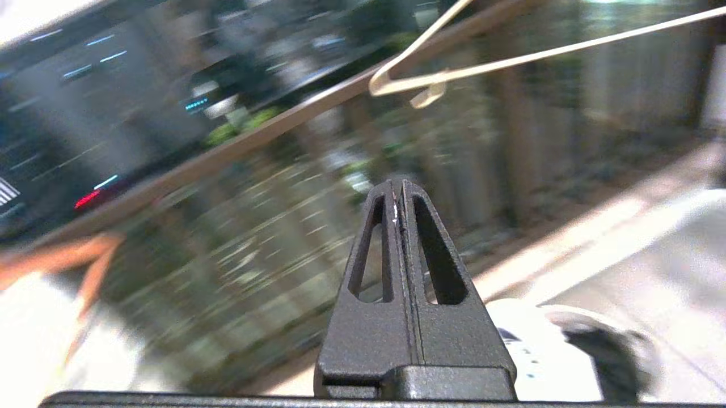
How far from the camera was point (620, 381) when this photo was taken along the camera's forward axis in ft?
2.835

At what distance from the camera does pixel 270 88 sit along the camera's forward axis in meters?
0.820

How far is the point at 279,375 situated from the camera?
123.8 cm

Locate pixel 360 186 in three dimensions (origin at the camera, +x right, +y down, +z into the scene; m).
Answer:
(-0.005, -0.058, 0.986)

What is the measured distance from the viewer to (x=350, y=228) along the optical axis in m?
1.063

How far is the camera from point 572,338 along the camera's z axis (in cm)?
97.0

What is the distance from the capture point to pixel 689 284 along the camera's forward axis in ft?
4.042

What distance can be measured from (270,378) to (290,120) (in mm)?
887

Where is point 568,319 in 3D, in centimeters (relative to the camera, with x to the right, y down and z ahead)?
(55.2, 29.7, 98.2)

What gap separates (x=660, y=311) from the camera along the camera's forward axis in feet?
3.964

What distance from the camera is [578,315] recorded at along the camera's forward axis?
974 mm

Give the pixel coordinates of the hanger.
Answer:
(397, 85)
